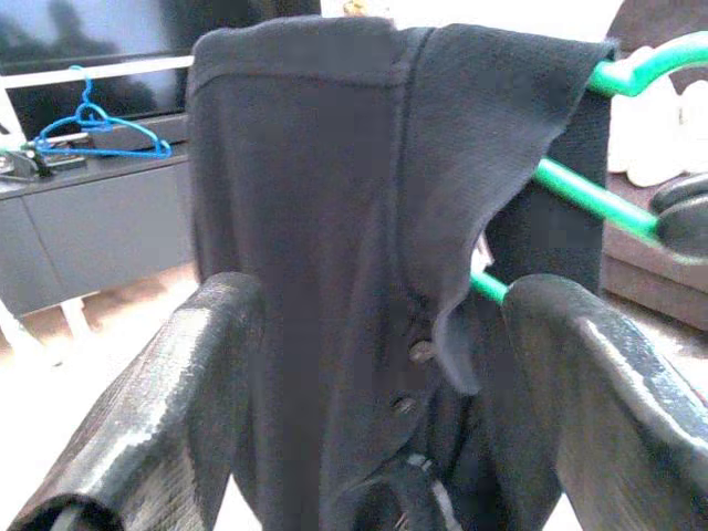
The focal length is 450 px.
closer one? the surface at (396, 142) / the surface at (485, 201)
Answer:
I'd say the surface at (485, 201).
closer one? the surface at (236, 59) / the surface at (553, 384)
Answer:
I'd say the surface at (553, 384).
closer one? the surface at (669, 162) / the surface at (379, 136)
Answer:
I'd say the surface at (379, 136).
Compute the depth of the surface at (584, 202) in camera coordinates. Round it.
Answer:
I'd say 6 inches.
